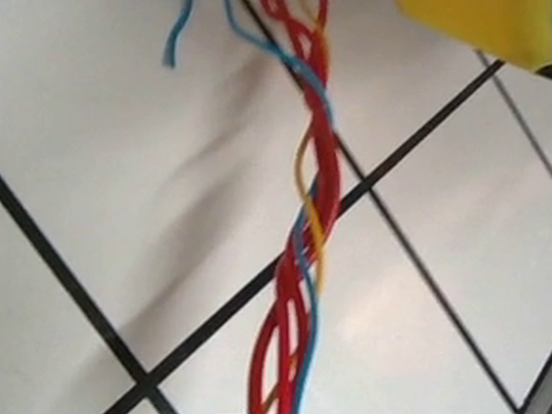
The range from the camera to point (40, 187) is 186mm.
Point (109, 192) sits 195mm from the camera.
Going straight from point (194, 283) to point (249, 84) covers 66mm.
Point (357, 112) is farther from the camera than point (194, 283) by 53mm.
